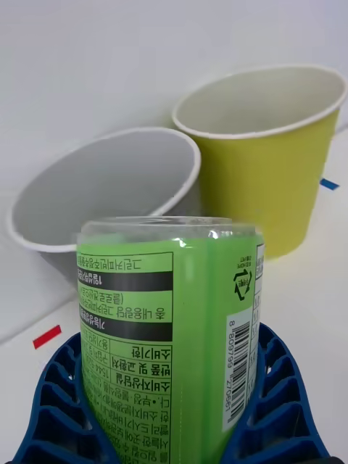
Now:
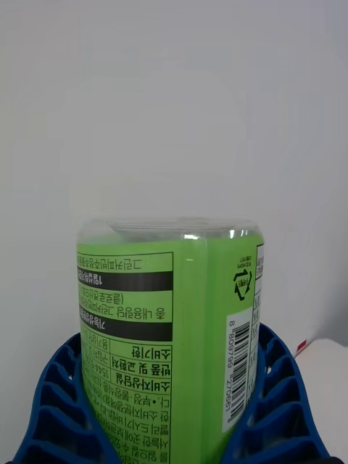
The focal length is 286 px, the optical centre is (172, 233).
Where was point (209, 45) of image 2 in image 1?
out of view
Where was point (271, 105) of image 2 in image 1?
out of view
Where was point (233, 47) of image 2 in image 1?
out of view
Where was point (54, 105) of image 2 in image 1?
out of view
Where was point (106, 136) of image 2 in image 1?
out of view
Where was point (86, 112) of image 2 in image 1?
out of view
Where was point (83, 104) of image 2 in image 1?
out of view
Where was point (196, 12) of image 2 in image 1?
out of view
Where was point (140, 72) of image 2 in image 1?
out of view
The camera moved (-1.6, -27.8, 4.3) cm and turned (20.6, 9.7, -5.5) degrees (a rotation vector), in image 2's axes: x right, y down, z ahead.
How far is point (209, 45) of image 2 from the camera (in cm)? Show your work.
In image 1: out of view, so can't triangulate
Depth by eye ≈ 29.0 cm
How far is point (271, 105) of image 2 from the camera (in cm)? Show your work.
In image 1: out of view, so can't triangulate
Depth by eye ≈ 33.9 cm
